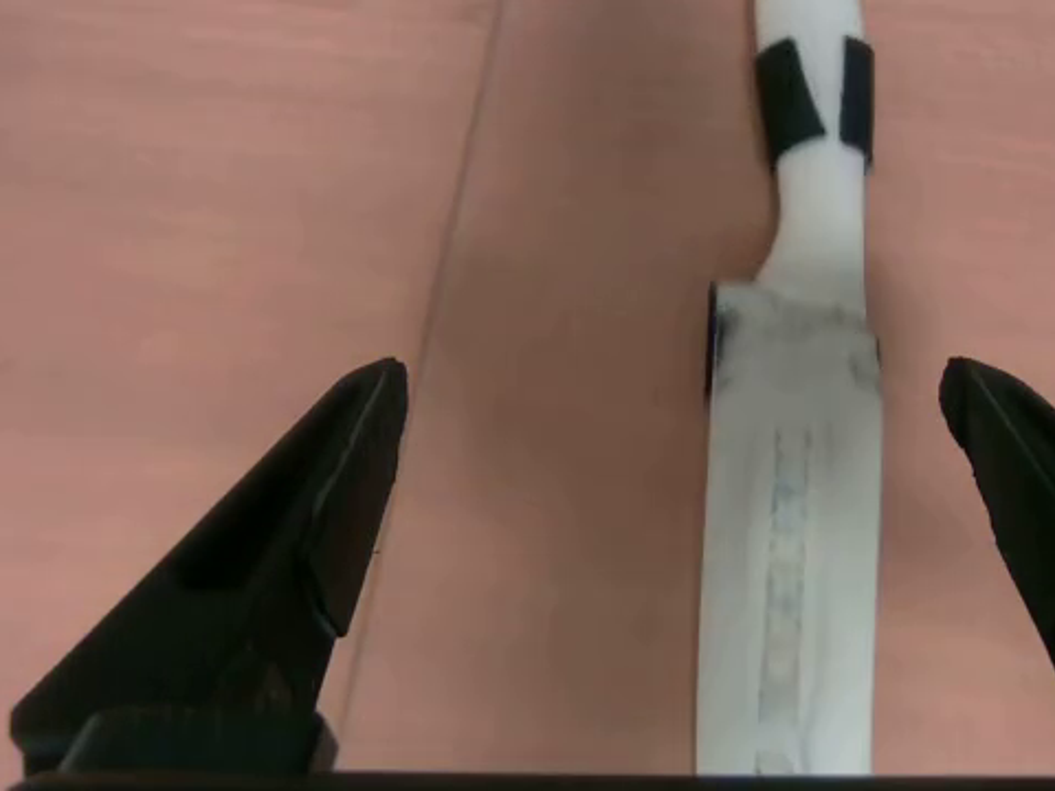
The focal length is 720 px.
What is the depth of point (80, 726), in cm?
6.1
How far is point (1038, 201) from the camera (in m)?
0.22
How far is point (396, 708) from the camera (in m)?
0.19
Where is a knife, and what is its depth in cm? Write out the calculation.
Pixel: (794, 484)
Opposite edges: (711, 385), (882, 391)
Size in the image = sqrt((882 - 711)^2 + (391 - 385)^2) = 171 px
Physical size: about 4.9 cm
Depth = focal length * physical size / size in the image = 720 * 4.9 / 171 = 20.6 cm
